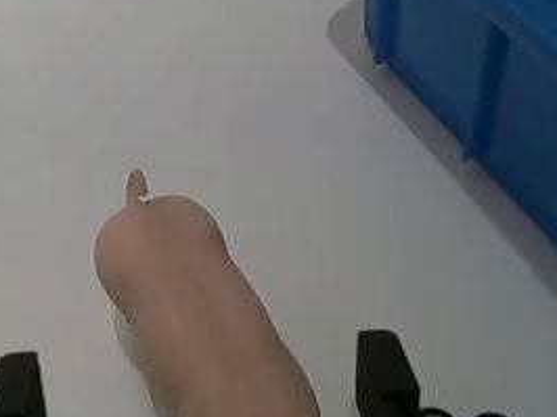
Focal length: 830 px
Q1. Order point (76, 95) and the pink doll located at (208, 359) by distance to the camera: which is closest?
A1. The pink doll located at (208, 359).

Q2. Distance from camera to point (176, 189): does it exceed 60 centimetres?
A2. No

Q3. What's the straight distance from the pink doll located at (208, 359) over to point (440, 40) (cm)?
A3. About 11.5 centimetres apart.

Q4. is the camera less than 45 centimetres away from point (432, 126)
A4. Yes

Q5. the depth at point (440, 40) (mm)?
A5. Approximately 226 millimetres.

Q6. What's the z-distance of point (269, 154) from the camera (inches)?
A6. Depth: 9.8 inches.

